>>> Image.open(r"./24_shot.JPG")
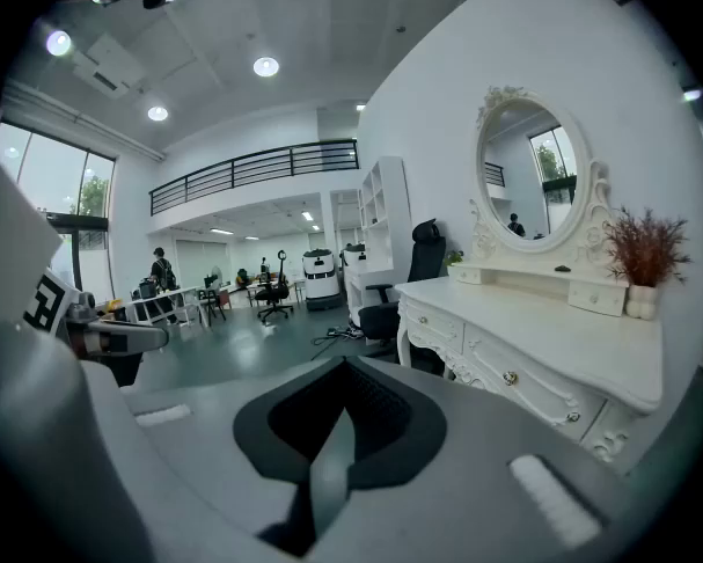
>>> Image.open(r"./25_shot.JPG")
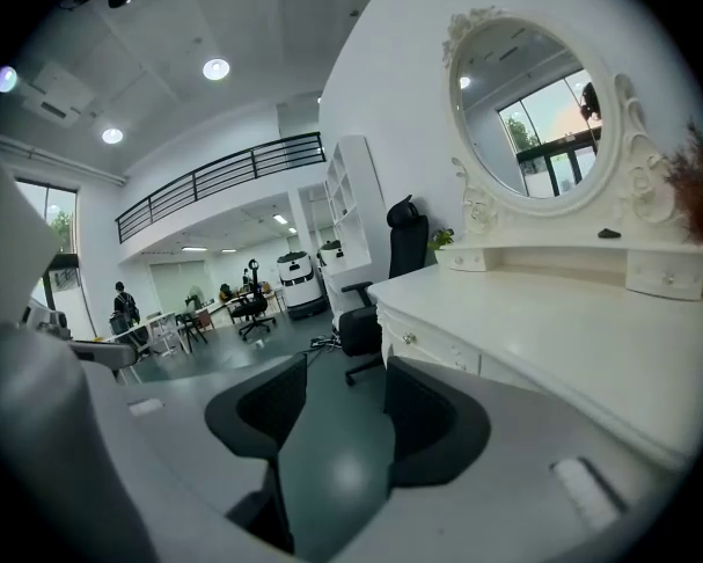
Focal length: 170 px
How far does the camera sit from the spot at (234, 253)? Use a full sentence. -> The camera's distance to the spot at (234, 253) comes out to 4.34 m.
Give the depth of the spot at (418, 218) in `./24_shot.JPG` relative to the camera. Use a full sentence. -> The camera's distance to the spot at (418, 218) in `./24_shot.JPG` comes out to 1.48 m.
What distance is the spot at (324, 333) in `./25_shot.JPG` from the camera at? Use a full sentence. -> The z-distance from the camera to the spot at (324, 333) in `./25_shot.JPG` is 2.04 m.
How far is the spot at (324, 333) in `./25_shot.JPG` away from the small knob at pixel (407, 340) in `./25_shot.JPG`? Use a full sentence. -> As the crow flies, the spot at (324, 333) in `./25_shot.JPG` to the small knob at pixel (407, 340) in `./25_shot.JPG` is 1.73 m.
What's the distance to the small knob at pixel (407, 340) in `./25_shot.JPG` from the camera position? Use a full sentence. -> Judging by eye, the small knob at pixel (407, 340) in `./25_shot.JPG` is 0.45 m from the camera.
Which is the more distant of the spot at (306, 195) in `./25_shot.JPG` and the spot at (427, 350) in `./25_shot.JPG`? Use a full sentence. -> Depth comparison of the spot at (306, 195) in `./25_shot.JPG` and the spot at (427, 350) in `./25_shot.JPG`: the farther is the spot at (306, 195) in `./25_shot.JPG`.
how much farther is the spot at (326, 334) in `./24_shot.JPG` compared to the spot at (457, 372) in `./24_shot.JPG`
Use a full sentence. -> Relative to the camera, the spot at (326, 334) in `./24_shot.JPG` is deeper than the spot at (457, 372) in `./24_shot.JPG` by 1.57 m.
